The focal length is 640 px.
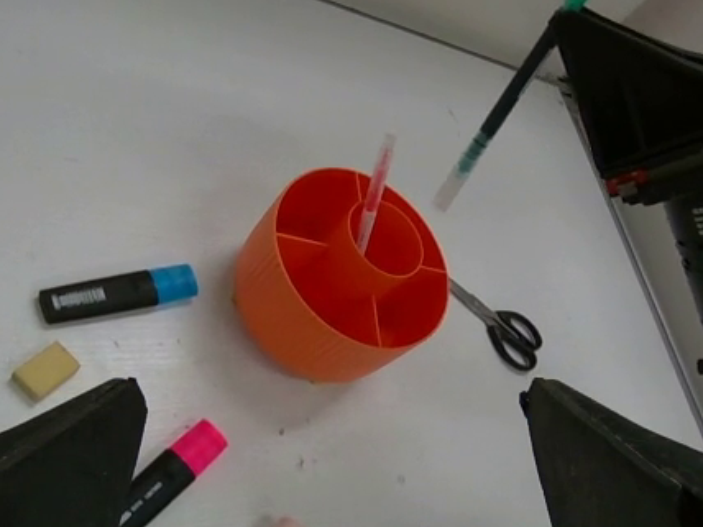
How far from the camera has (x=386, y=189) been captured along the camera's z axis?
0.505m

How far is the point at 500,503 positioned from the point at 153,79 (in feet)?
1.540

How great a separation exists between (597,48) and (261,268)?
0.783 ft

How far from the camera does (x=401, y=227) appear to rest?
1.518ft

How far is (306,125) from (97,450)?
544 mm

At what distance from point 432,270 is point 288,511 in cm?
20.5

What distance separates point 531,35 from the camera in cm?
91.3

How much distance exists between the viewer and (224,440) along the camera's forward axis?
420mm

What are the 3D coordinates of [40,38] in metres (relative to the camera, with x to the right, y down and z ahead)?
(-0.244, -0.175, 0.520)

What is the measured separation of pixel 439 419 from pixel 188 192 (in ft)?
0.927

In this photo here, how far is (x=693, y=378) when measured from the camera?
0.818 meters

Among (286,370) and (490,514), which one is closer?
(286,370)

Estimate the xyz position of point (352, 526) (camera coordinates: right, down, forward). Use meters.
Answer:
(0.001, 0.192, 0.454)

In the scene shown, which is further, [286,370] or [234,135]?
[234,135]

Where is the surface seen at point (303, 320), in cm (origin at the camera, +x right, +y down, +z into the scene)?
(-3.1, 3.8, 41.6)

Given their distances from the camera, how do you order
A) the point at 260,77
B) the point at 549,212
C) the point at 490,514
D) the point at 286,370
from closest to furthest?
the point at 286,370
the point at 490,514
the point at 260,77
the point at 549,212

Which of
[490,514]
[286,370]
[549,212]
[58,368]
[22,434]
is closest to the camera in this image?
[22,434]

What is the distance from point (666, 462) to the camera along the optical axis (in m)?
0.089

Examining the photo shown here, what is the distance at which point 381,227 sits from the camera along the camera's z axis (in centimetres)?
46.5

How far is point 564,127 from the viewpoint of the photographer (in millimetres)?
937

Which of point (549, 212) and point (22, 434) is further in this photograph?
point (549, 212)

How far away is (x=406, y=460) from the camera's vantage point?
0.508 m

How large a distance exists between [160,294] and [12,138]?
0.505ft
